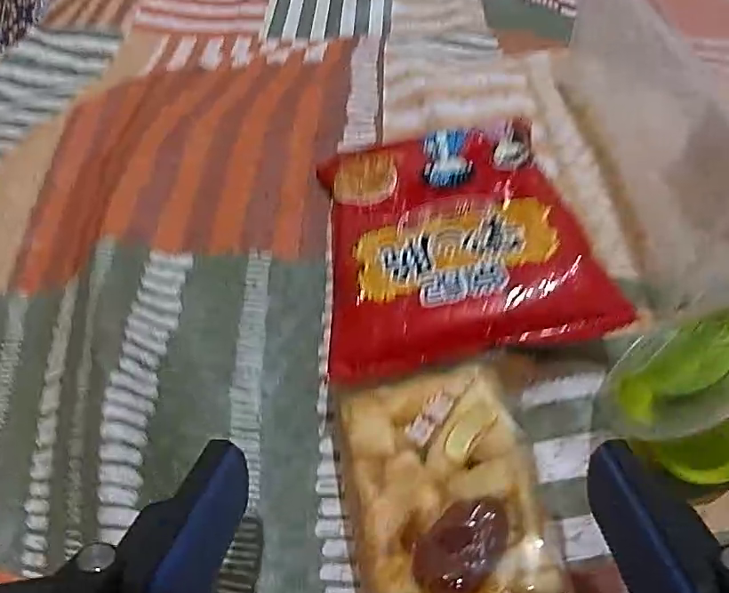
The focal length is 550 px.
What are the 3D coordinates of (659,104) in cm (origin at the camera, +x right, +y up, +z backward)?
(10.7, 7.2, -17.3)

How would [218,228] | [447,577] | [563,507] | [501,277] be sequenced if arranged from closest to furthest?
1. [447,577]
2. [563,507]
3. [501,277]
4. [218,228]

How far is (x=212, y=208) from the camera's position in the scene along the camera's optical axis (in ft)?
0.697

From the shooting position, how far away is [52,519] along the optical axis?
15.6 centimetres

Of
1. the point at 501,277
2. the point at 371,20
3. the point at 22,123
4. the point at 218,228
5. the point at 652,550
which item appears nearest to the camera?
the point at 652,550

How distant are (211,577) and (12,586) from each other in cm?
3.8

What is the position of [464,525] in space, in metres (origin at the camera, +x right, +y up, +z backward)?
(0.023, -0.054, -0.121)

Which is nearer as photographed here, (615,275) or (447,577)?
(447,577)

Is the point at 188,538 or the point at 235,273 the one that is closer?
the point at 188,538

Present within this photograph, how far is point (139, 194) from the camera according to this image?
8.36 inches

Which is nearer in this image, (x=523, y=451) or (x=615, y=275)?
(x=523, y=451)

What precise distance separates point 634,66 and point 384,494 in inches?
7.31

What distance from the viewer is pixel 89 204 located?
24.0 centimetres

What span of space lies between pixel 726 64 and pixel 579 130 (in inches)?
4.40

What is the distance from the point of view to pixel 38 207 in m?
0.240

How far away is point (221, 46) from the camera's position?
401 mm

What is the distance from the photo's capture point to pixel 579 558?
0.416 ft

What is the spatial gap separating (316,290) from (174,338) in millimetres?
53

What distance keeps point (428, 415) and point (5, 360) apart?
183 millimetres

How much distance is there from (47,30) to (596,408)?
1.591ft

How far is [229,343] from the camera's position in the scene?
18.2cm

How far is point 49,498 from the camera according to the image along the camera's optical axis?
0.162m

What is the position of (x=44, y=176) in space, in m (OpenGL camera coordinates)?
(-0.170, 0.063, -0.249)
